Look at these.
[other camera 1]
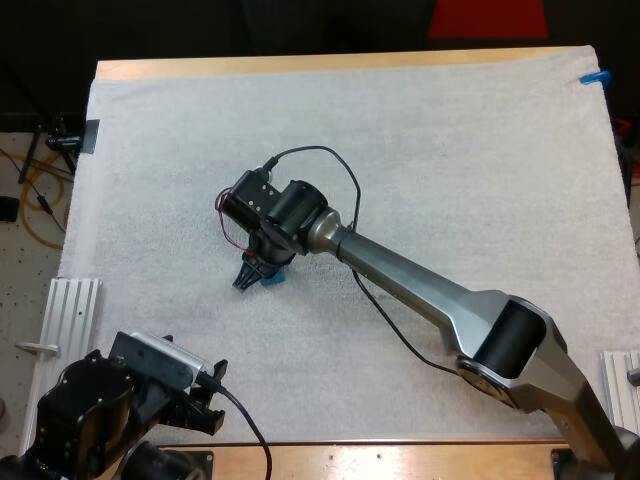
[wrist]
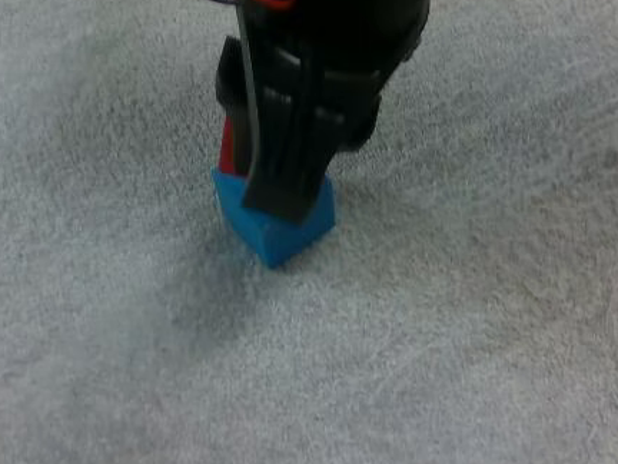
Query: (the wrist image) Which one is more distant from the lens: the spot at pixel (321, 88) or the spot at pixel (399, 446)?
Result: the spot at pixel (399, 446)
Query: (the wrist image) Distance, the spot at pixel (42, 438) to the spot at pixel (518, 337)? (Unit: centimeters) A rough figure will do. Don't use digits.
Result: nineteen centimetres
